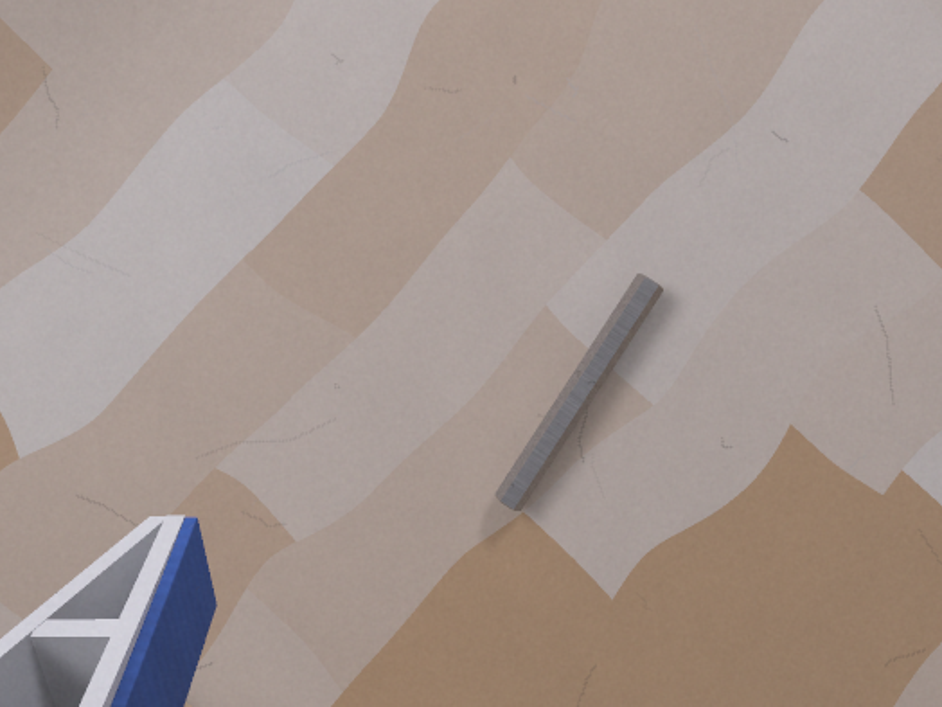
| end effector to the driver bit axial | 8.9 cm. |
